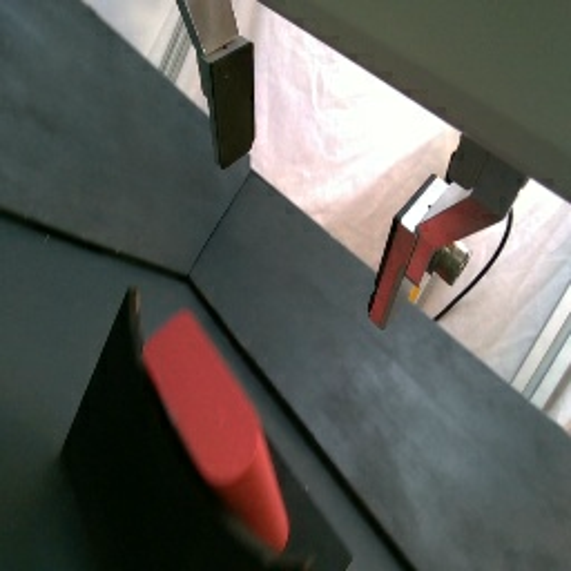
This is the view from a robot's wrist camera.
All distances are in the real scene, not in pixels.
(1) How far is the spot at pixel column 197, row 393 to the spot at pixel column 266, row 373?
Solution: roughly 0.255 m
(2) Check: the spot at pixel column 476, row 467 nearer than 0.17 m to camera?
Solution: no
(3) Quick one: depth of the spot at pixel column 284, row 518?
Solution: roughly 0.183 m
(4) Where along the depth axis is the spot at pixel column 244, row 288, counting from the camera?
Solution: roughly 0.458 m
(5) Does the spot at pixel column 349, row 402 sit beyond the 0.6 m mark from the camera?
Solution: no
(6) Depth check: which is nearer the camera, the spot at pixel column 197, row 393 or the spot at pixel column 266, row 373?
Solution: the spot at pixel column 197, row 393
(7) Give me the range from the camera to the spot at pixel column 166, row 384.
Solution: roughly 0.138 m
(8) In three-dimensional space, how far apart are the spot at pixel column 476, row 467 and the spot at pixel column 349, row 402?
Solution: roughly 0.126 m
